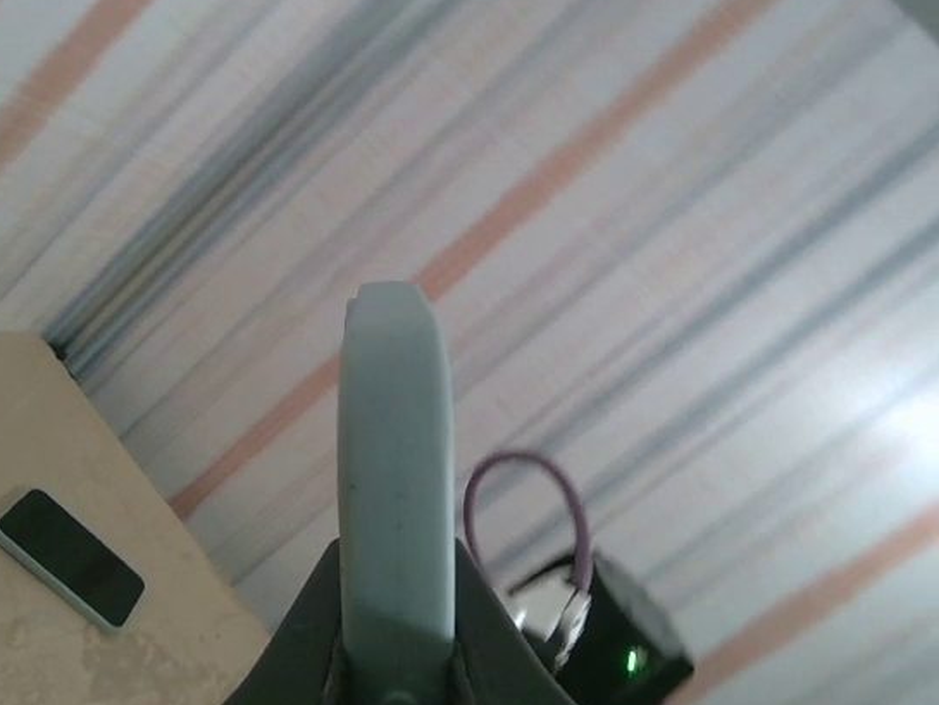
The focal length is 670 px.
| real length of the phone (millimetres) | 145 |
| the phone camera depth (millimetres) | 603 |
